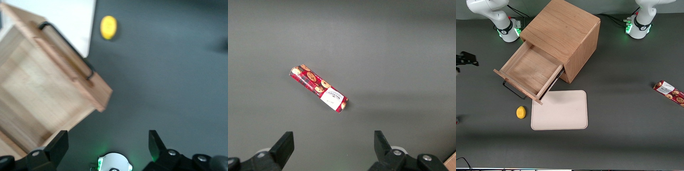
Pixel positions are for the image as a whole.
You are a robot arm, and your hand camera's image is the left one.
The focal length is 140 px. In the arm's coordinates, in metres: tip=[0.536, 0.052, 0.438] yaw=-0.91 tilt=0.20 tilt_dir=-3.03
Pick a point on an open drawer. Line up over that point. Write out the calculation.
Open drawer: pixel (43, 89)
Spot straight below the gripper: (124, 66)
Offset right in the image ≈ -0.227 m
Offset up in the image ≈ -0.026 m
Image right, in the arm's axes = (cos(yaw), sin(yaw)) = (cos(-0.91), sin(-0.91)) = (0.614, -0.790)
Image up, in the arm's axes = (-sin(yaw), cos(yaw)) = (0.790, 0.614)
Move = offset right · image right + offset up · image up = -0.227 · (0.614, -0.790) + (-0.026) · (0.790, 0.614) = (-0.160, 0.163) m
Goal = tip + move = (0.536, 0.052) + (-0.160, 0.163) = (0.376, 0.215) m
Length of the move = √((-0.160)² + 0.163²) = 0.228 m
Lined up before moving (within 0.02 m)? 0.228 ≥ 0.02, so no
